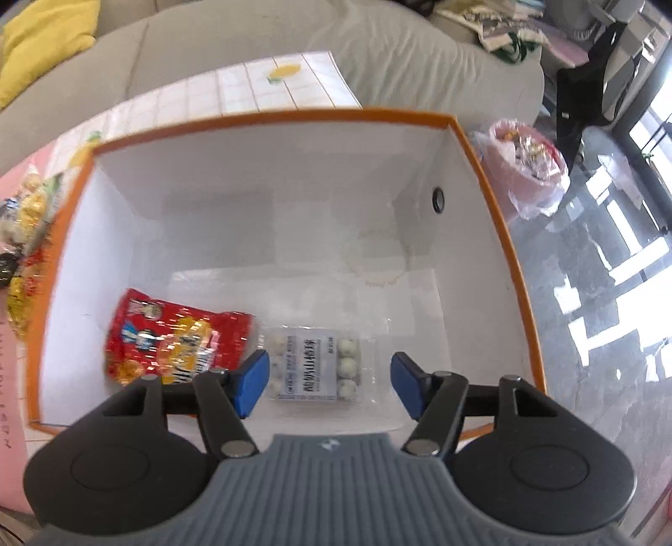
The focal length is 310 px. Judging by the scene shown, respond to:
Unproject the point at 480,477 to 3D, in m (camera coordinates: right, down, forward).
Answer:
(0.027, 0.036, 0.045)

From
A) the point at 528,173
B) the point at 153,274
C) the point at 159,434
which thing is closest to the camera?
the point at 159,434

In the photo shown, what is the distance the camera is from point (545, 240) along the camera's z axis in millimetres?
820

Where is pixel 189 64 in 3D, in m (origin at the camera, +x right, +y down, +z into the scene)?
(-0.253, -0.386, 0.413)

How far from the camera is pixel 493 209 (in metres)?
0.172

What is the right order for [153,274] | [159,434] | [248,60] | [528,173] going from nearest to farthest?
[159,434] < [153,274] < [248,60] < [528,173]

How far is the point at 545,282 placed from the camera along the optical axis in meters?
0.768

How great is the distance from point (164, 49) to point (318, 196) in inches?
21.64

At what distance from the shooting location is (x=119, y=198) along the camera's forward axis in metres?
0.232

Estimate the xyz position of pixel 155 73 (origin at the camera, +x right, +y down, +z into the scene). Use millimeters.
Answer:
(-326, -387, 413)

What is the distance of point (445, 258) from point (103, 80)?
723 mm

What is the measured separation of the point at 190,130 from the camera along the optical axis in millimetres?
188

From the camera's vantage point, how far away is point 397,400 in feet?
0.752

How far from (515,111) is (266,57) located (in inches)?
25.07

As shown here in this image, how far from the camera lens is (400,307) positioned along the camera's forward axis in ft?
0.853

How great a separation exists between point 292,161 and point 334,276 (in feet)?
0.336

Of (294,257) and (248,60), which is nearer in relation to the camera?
(294,257)

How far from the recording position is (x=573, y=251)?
0.821m

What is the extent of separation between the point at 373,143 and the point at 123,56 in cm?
70.4

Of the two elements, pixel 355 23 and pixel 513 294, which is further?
pixel 355 23

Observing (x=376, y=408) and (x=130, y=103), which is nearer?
(x=376, y=408)

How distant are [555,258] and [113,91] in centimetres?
121.8

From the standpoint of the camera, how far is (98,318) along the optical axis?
0.197 metres
